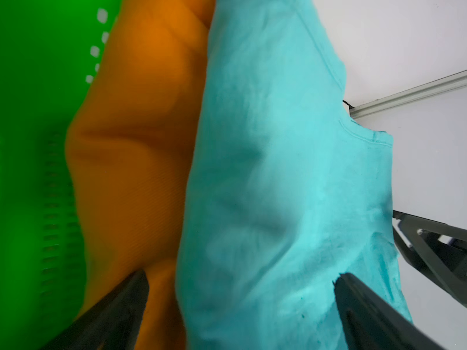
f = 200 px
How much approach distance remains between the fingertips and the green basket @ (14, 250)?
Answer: 0.026 meters
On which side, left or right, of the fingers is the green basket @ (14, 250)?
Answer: left
